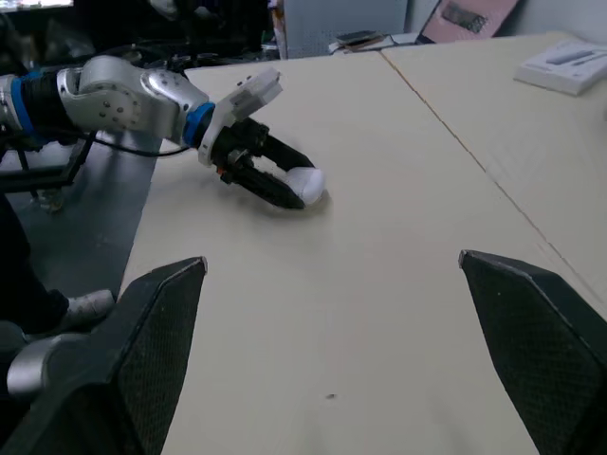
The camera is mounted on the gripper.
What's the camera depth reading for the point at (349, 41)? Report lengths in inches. about 43.0 inches
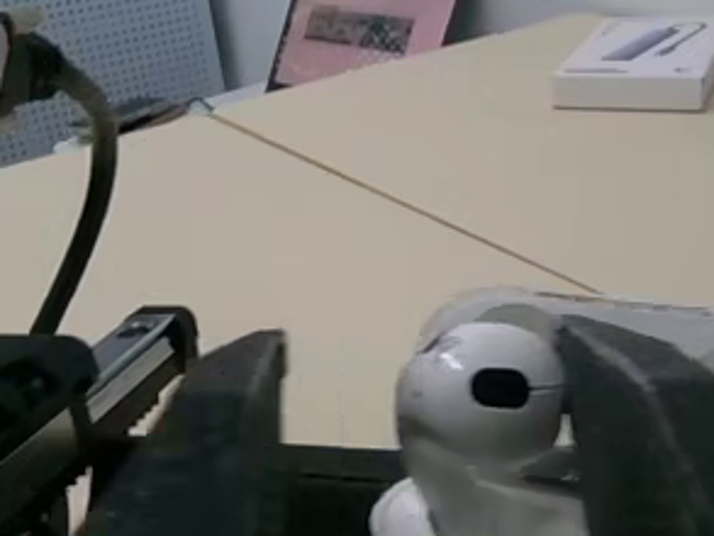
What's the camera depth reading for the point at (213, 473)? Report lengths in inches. about 2.8 inches
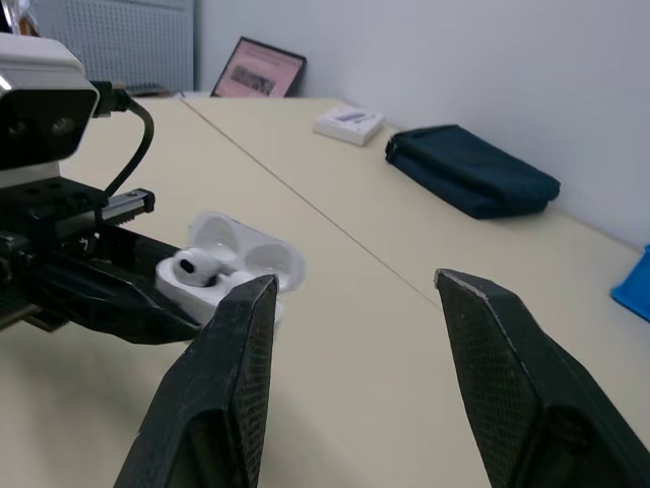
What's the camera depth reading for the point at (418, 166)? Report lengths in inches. about 25.1 inches
